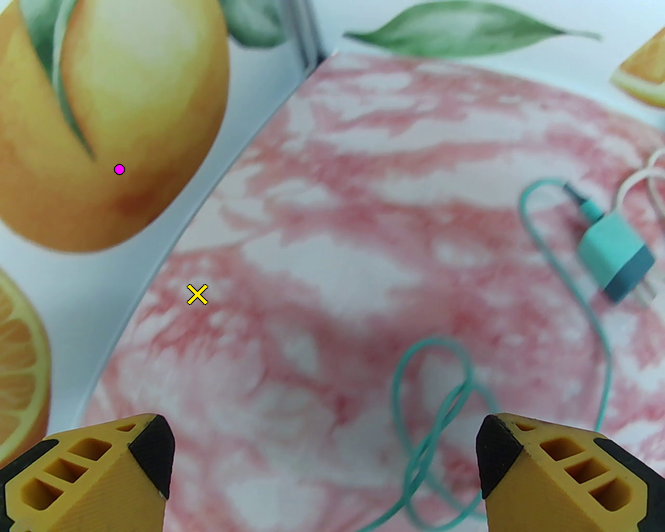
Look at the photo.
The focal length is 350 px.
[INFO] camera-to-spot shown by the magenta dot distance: 0.25 metres
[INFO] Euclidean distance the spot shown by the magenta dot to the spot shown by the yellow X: 0.13 metres
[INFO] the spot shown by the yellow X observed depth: 0.22 metres
